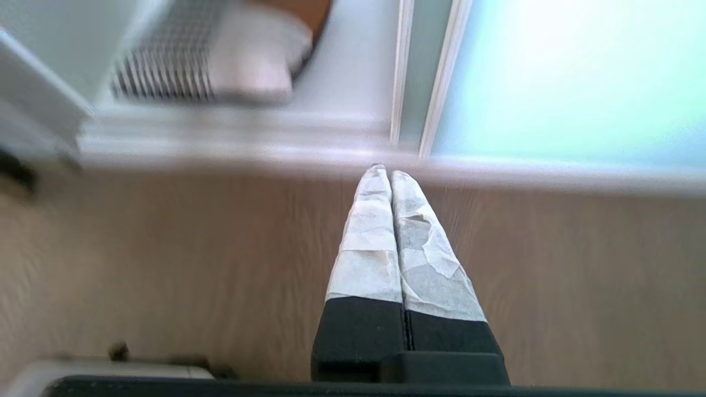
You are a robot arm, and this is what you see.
> Give me the range from the camera to the cushion at [221, 60].
Approximately 75.2 centimeters.
> Say the depth of the door at [568, 76].
Approximately 54.8 centimeters.
> Report the depth value at the point at [276, 38].
Approximately 76.7 centimeters.
> Which is at a greater distance from the camera, the point at [93, 27] or the point at [562, 354]?
The point at [93, 27].
> In this picture, how far from the camera is the point at [112, 140]?
Approximately 86.4 centimeters.
> How far does the camera sit from the point at [242, 96]?
Approximately 77.5 centimeters.
